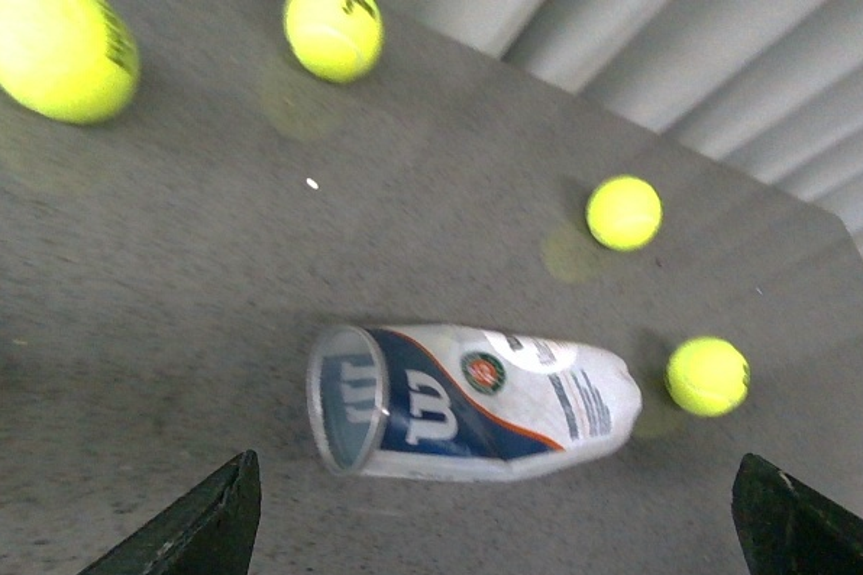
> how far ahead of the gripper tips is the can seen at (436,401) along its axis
15.3 cm
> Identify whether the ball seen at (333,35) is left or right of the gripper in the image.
left
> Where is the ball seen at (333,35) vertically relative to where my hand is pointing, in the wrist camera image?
6.3 cm up
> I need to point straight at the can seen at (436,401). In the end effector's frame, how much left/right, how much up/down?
0.9 cm left / 8.9 cm down
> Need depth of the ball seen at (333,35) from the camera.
39.1 cm
